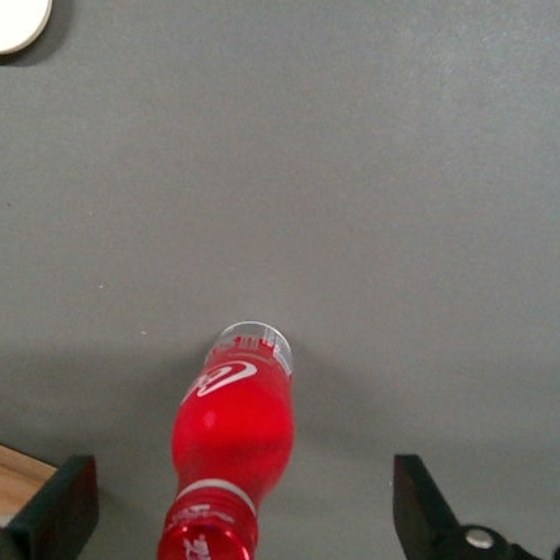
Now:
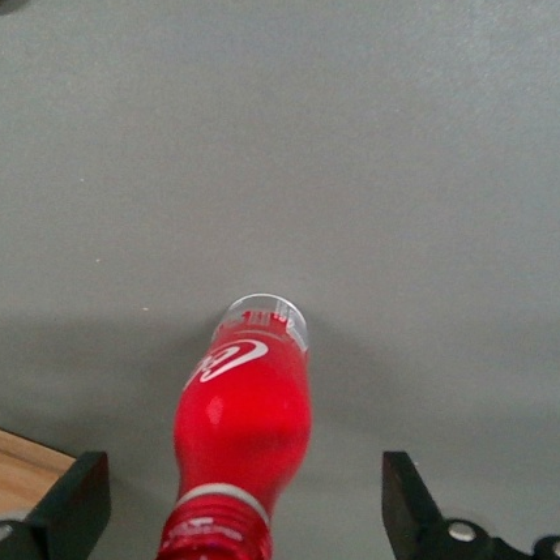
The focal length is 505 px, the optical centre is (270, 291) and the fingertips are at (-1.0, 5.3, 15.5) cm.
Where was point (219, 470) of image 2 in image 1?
[213, 469]
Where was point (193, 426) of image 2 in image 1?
[191, 432]
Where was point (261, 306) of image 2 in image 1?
[250, 332]
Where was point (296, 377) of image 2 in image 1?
[282, 395]
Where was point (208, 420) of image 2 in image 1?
[204, 428]
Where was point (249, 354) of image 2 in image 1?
[241, 373]
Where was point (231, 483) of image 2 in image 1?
[224, 479]
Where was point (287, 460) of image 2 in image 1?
[274, 464]
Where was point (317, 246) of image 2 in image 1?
[303, 279]
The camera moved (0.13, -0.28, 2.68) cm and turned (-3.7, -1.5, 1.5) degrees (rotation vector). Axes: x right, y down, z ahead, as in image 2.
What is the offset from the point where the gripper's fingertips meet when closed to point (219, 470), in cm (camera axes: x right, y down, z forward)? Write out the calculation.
Same point in image 1: (213, 469)
Lens distortion: small
With the camera's turn undone = (213, 469) rotated by (3.7, 1.5, -1.5) degrees = (232, 434)
Shift in y = 434 - 470 = -36 px
Pixels from centre = 434 - 291 = 143 px
Depth = (focal length · move down - pixels from centre · move ahead) / shift = (505 · (-0.28) - 143 · 2.68) / (-36) = (-141.4 - 383.24) / (-36) = -524.64 / (-36) = 14.6 cm
Right of the camera = (x - centre x) · depth / focal length = (219 - 270) · 14.6 / 505 = -1.5 cm
Down from the camera = (y - centre y) · depth / focal length = (470 - 291) · 14.6 / 505 = 5.2 cm
Offset = (right, down, depth) - fingertips = (-1.5, 5.2, 14.6) - (-1.0, 5.3, 15.5) = (-0.5, -0.1, -0.9) cm
Would closing now pinch that exact spot? yes
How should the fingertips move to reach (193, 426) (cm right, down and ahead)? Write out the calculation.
Same point in image 1: (191, 432)
Lens distortion: small
With the camera's turn undone = (191, 432) rotated by (3.7, 1.5, -1.5) degrees = (209, 399)
Shift in y = 399 - 426 = -27 px
Pixels from centre = 399 - 291 = 108 px
Depth = (focal length · move down - pixels from centre · move ahead) / shift = (505 · (-0.28) - 108 · 2.68) / (-27) = (-141.4 - 289.44) / (-27) = -430.84 / (-27) = 16.0 cm
Right of the camera = (x - centre x) · depth / focal length = (193 - 270) · 16.0 / 505 = -2.4 cm
Down from the camera = (y - centre y) · depth / focal length = (426 - 291) · 16.0 / 505 = 4.3 cm
Offset = (right, down, depth) - fingertips = (-2.4, 4.3, 16.0) - (-1.0, 5.3, 15.5) = (-1.4, -1.0, 0.5) cm
Would closing now pinch that exact spot? maybe
